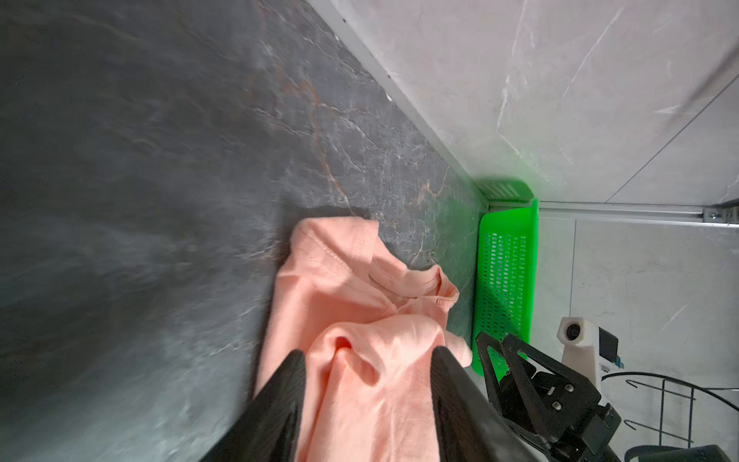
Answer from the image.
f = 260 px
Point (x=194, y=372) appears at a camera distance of 10 cm.
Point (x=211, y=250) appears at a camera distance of 10 cm.
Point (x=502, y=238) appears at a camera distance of 48 cm.
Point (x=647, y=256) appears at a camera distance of 56 cm.
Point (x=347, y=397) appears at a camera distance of 14 cm.
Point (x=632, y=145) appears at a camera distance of 31 cm.
